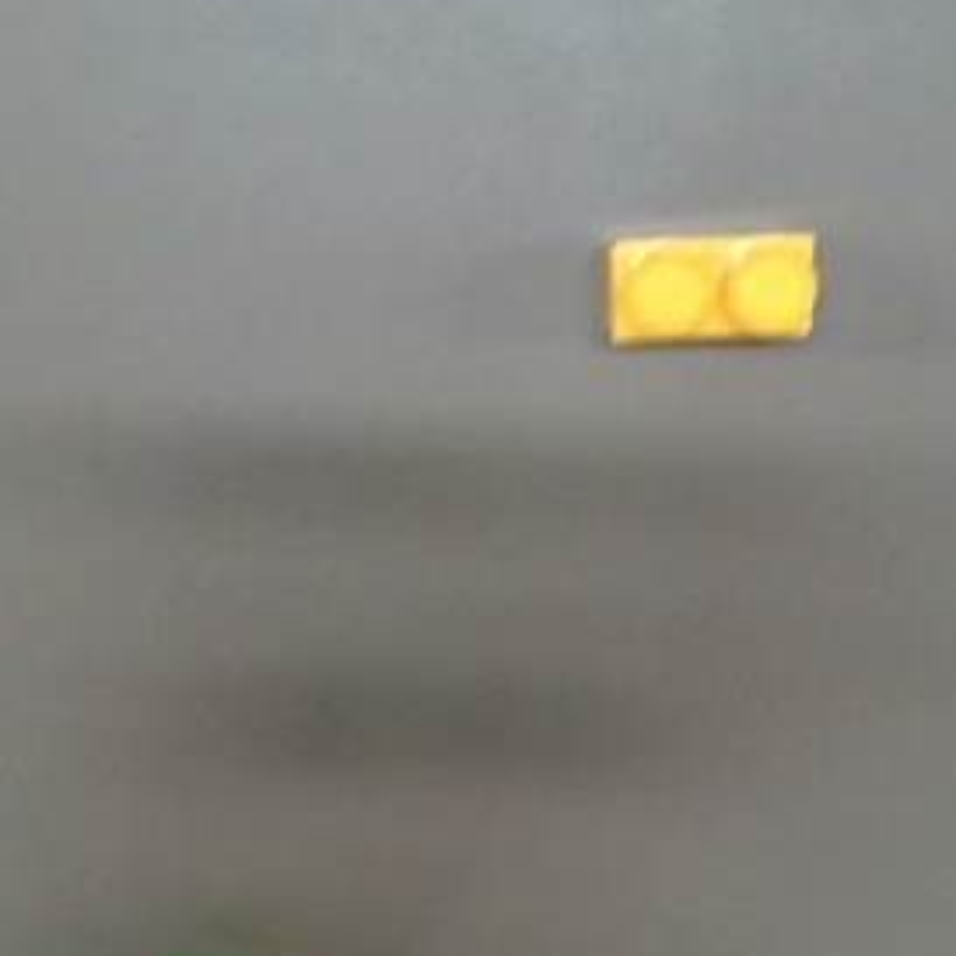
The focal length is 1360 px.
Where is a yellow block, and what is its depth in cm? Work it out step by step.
Position in the image: (681, 292)
Edge pixels: (609, 292), (815, 286)
Span in the image = sqrt((815 - 609)**2 + (292 - 286)**2) = 206 px
Actual span ~ 6.2 cm
Depth = focal length * actual span / span in the image = 1360 * 6.2 / 206 = 40.9 cm
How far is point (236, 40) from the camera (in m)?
0.445
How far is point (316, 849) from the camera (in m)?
0.510
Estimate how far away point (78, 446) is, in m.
0.478
